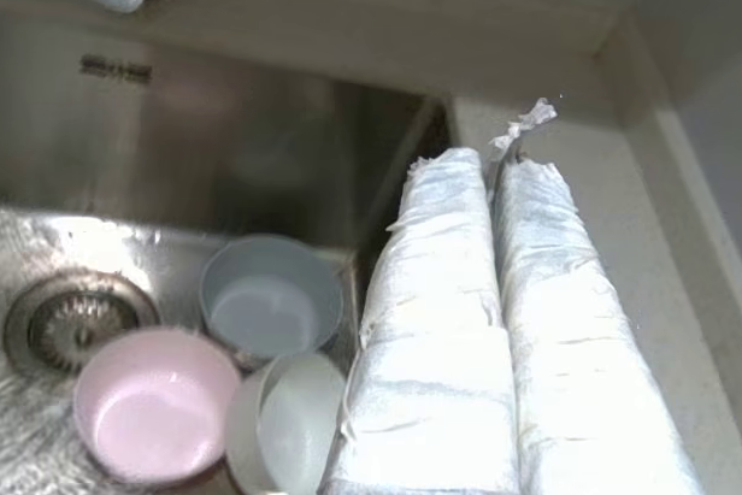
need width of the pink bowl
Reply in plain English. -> About 116 millimetres.
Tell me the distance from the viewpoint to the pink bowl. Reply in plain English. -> Looks like 625 millimetres.
